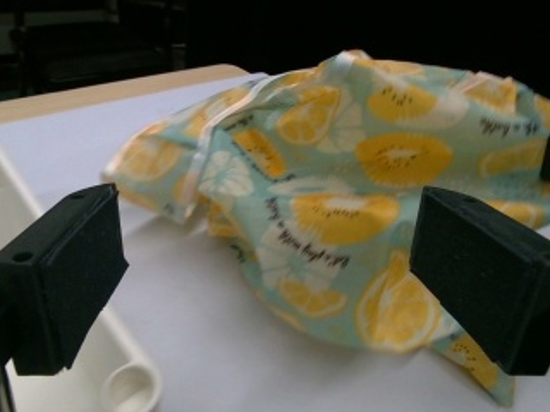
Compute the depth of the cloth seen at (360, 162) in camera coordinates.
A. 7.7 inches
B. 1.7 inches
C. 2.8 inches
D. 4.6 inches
A
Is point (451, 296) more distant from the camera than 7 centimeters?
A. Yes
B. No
A
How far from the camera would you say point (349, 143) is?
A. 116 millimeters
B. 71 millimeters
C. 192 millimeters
C
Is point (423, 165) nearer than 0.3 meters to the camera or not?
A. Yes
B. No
A
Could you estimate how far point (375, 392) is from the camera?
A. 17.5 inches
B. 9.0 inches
B
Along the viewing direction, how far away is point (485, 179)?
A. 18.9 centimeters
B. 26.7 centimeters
A
